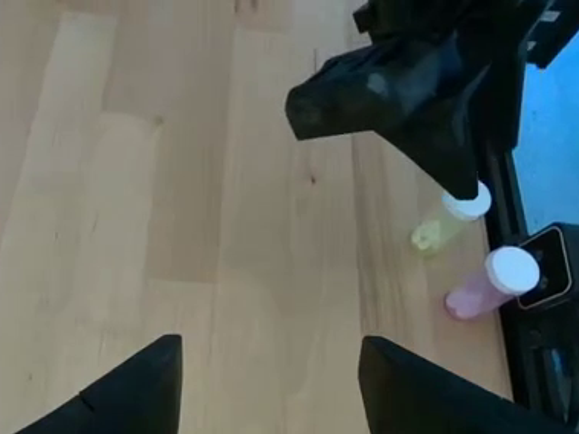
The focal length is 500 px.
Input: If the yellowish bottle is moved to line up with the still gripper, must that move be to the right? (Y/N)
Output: N
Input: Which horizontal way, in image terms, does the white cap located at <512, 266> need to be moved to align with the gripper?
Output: left
